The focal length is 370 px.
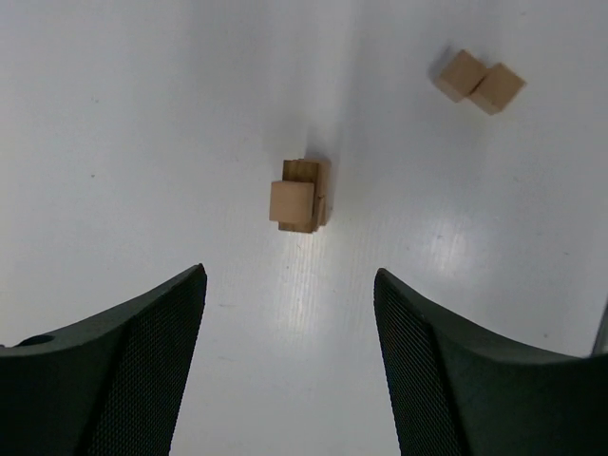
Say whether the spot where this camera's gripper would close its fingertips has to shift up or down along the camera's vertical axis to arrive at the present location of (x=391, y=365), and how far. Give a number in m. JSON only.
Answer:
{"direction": "down", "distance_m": 0.026}

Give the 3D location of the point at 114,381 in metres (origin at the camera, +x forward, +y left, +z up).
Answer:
(0.080, 0.041, -0.033)

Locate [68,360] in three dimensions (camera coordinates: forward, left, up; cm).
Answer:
(6.5, 4.1, -2.3)

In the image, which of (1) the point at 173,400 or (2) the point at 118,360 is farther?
(1) the point at 173,400

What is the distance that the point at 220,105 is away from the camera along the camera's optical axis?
385mm

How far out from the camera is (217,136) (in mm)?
391

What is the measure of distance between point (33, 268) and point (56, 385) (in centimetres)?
48.9

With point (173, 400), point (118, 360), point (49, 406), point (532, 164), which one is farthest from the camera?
point (532, 164)

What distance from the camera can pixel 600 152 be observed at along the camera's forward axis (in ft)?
1.11

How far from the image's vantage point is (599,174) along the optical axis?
34.1cm

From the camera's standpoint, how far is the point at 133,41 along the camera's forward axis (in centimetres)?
38.8

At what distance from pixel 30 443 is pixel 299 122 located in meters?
0.35

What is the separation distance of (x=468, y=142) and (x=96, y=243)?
1.385 ft

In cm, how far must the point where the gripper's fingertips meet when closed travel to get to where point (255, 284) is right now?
27.0

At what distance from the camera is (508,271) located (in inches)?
14.49

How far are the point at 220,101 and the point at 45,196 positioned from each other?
244 millimetres

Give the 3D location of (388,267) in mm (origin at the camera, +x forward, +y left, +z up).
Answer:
(386, -89, -38)

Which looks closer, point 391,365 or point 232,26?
point 391,365

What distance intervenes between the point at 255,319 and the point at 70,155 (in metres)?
0.28

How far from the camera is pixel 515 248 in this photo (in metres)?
0.36

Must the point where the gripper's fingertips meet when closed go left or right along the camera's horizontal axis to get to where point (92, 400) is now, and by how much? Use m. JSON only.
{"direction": "left", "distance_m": 0.035}

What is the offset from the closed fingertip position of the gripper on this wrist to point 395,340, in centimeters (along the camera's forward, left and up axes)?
(-3.5, -3.5, -1.6)

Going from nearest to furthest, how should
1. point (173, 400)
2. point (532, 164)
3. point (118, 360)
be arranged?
point (118, 360), point (173, 400), point (532, 164)

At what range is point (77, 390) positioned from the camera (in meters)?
0.07

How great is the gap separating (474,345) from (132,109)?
422 mm

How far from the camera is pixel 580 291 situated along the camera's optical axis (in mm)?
361
